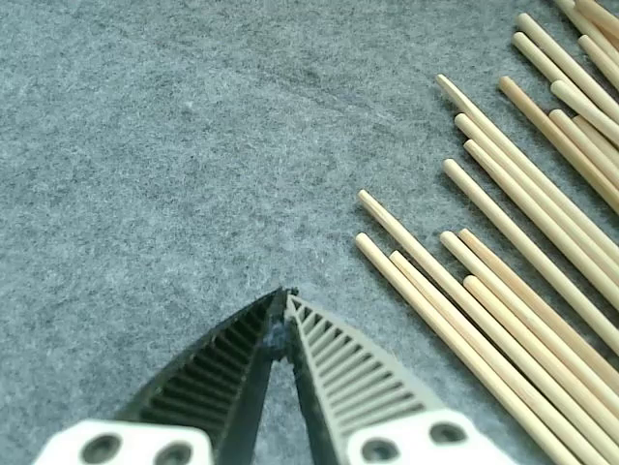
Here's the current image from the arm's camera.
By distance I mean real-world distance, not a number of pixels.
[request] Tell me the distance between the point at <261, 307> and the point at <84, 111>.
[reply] 14.6 cm
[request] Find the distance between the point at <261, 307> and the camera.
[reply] 12.5 cm
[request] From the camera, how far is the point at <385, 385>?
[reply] 9.0 cm
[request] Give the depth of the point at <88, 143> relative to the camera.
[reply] 19.9 cm
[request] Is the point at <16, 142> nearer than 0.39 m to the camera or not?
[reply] Yes
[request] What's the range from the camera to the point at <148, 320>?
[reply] 16.4 cm
